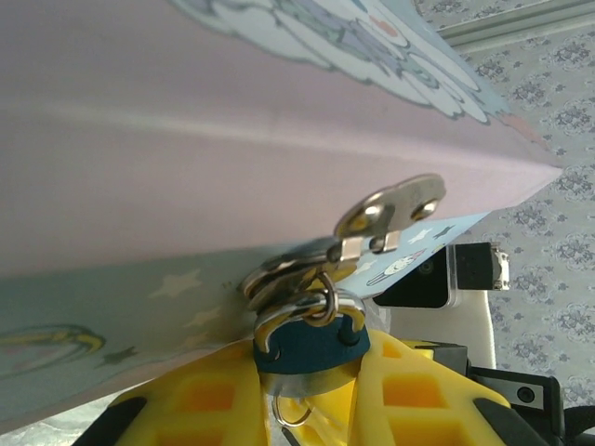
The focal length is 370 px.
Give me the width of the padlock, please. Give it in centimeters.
2.4 cm
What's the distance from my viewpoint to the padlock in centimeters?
7.3 cm
